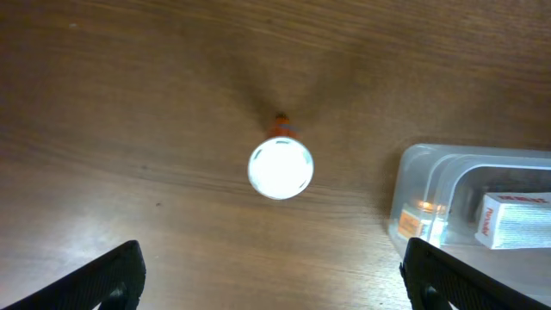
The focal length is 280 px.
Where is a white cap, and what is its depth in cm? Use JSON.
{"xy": [280, 162], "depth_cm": 14.8}
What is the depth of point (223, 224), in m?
0.309
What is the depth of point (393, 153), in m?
0.287
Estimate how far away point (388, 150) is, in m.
0.287
